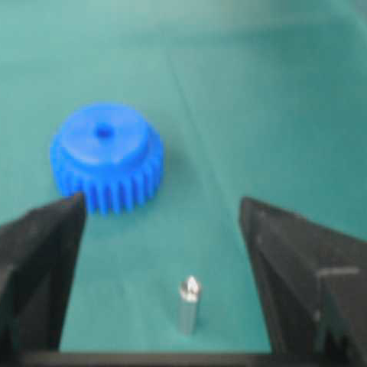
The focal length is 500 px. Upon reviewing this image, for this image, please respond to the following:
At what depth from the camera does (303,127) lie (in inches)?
16.23

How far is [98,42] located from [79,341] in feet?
0.988

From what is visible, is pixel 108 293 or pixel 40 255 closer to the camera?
pixel 40 255

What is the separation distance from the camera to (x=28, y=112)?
412 mm

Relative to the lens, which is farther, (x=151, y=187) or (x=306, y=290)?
(x=151, y=187)

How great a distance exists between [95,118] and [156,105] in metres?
0.088

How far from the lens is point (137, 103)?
16.72 inches

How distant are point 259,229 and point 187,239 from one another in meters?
0.196

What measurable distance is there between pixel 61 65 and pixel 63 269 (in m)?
0.361

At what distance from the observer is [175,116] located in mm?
416

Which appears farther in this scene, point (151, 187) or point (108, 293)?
point (151, 187)

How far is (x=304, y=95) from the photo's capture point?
0.440 metres

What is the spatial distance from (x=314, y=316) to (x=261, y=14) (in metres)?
0.465

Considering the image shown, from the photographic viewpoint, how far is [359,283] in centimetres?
9.1

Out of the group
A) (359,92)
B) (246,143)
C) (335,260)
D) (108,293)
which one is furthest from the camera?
(359,92)

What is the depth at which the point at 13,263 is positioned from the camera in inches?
3.79

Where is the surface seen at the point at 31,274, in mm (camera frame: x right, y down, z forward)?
(-32, 19, 103)

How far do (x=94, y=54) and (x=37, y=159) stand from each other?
0.465 feet

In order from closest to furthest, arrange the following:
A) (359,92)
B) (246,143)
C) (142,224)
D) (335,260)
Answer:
1. (335,260)
2. (142,224)
3. (246,143)
4. (359,92)

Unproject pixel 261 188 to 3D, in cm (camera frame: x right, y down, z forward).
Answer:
(5.7, 0.4, 36.7)

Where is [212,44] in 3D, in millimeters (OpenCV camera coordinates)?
(29, -135, 486)

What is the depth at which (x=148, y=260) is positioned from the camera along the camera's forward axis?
32.3cm

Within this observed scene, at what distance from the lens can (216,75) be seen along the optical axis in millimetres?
454
